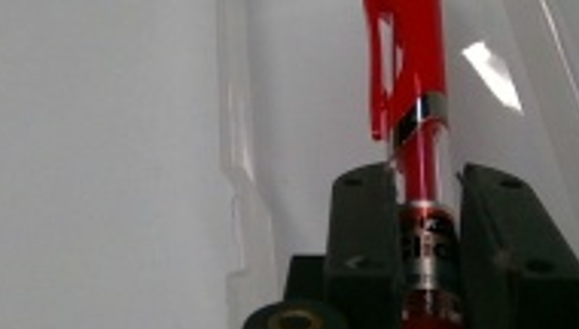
<question>I'm trying to tell which is farther from the camera, pixel column 74, row 89 or pixel column 528, row 257.</question>
<answer>pixel column 74, row 89</answer>
<question>How far does the red pen lie from the point of view of this shot (cm)? Round it. Just the number.</question>
<answer>13</answer>
<question>How distant is pixel column 559, row 56 from pixel column 65, row 287 (cm)? Round it. Just the number.</question>
<answer>12</answer>
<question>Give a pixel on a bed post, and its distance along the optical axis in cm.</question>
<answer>Bed post not found.</answer>
